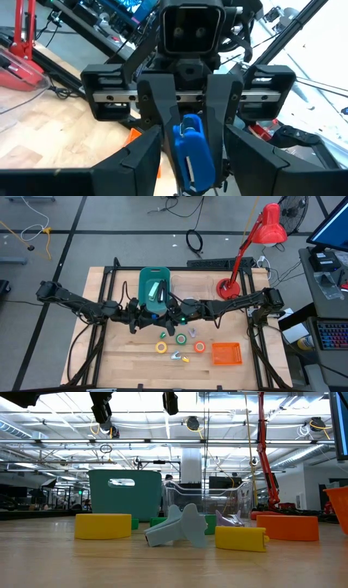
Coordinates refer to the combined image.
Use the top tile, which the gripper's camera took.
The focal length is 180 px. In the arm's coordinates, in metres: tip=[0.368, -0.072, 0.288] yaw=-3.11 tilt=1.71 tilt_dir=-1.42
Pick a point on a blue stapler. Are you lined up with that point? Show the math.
Blue stapler: at (191, 152)
Where the gripper would land, going straight down: (173, 150)
Offset right in the picture ~ -0.001 m
Offset up in the picture ~ -0.026 m
Picture right, in the arm's axes = (cos(yaw), sin(yaw)) = (cos(-3.11), sin(-3.11)) = (-1.000, -0.032)
Picture up, in the arm's axes = (-sin(yaw), cos(yaw)) = (0.032, -1.000)
Move = offset right * picture right + offset up * picture up = -0.001 * (-1.000, -0.032) + (-0.026) * (0.032, -1.000) = (0.000, 0.026) m
New position = tip + move = (0.368, -0.072) + (0.000, 0.026) = (0.368, -0.046) m
Distance to move = sqrt(0.000**2 + 0.026**2) = 0.026 m
Lined up (within 0.02 m)? 0.026 >= 0.02, so no
